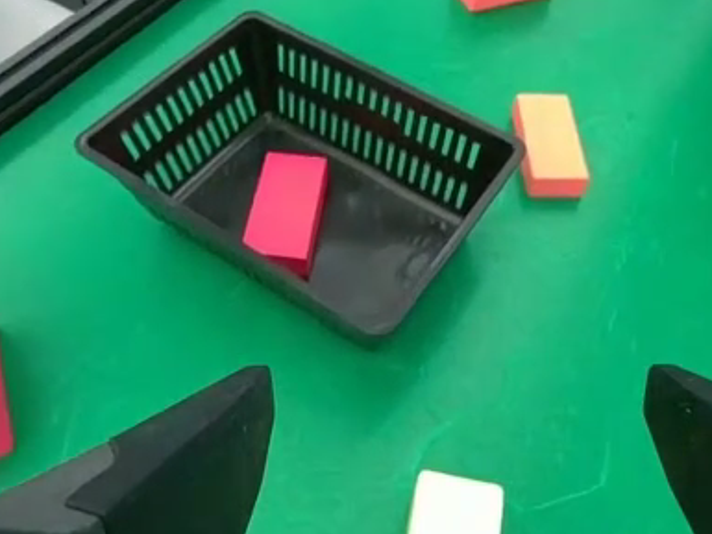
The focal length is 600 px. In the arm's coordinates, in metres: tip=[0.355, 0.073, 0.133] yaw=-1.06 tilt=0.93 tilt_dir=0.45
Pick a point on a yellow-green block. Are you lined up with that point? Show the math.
Yellow-green block: at (455, 525)
Going straight down, the gripper lands at: (410, 528)
Error right in the picture ≈ 0.016 m
Error up in the picture ≈ 0.001 m
Picture right, in the arm's axes = (cos(yaw), sin(yaw)) = (cos(-1.06), sin(-1.06)) = (0.489, -0.872)
Picture up, in the arm's axes = (-sin(yaw), cos(yaw)) = (0.872, 0.489)
Move = error right × picture right + error up × picture up = 0.016 × (0.489, -0.872) + 0.001 × (0.872, 0.489) = (0.009, -0.013) m
Target = tip + move = (0.355, 0.073) + (0.009, -0.013) = (0.364, 0.060) m
Distance to move = √(0.009² + (-0.013)²) = 0.016 m
Lined up (within 0.02 m)? 0.016 < 0.02, so yes
